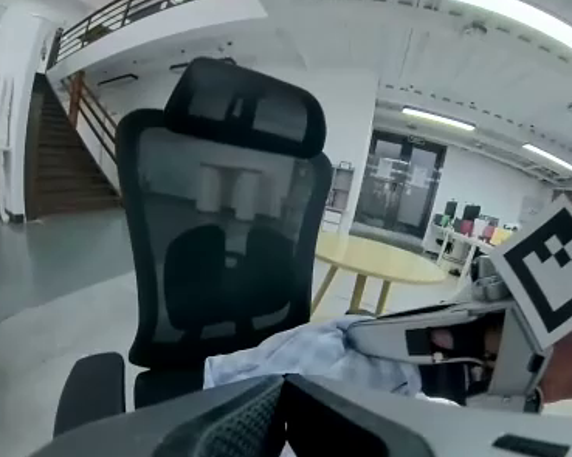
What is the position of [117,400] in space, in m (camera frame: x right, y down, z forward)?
(-0.205, 0.202, 0.197)

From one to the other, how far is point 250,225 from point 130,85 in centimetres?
520.7

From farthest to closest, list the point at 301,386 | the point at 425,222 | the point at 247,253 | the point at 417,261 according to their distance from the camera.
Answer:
the point at 425,222, the point at 417,261, the point at 247,253, the point at 301,386

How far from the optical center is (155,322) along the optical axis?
16.55 inches

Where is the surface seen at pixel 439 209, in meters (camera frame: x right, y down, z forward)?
(3.284, -0.462, 4.573)

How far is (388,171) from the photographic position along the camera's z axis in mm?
4967

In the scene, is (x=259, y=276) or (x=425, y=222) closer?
(x=259, y=276)

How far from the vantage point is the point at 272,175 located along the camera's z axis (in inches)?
21.60

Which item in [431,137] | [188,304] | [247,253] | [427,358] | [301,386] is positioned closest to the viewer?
[301,386]

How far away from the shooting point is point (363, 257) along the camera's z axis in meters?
0.758

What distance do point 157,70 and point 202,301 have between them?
4731 mm

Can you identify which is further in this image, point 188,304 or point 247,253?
point 247,253

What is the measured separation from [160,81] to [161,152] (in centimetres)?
452.1

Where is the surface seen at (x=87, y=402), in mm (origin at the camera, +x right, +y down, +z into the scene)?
(-237, 200, 179)

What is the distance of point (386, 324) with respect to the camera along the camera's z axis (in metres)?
0.157

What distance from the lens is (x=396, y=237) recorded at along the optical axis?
16.515 ft

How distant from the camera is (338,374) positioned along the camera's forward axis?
0.154 metres

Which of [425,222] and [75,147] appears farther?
[425,222]

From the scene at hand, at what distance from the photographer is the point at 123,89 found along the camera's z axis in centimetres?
382.4

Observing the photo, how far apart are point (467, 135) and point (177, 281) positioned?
5.529 metres

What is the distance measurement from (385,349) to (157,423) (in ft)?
0.515

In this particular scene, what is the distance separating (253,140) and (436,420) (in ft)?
1.751

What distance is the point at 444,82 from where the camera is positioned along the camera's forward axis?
9.039 ft
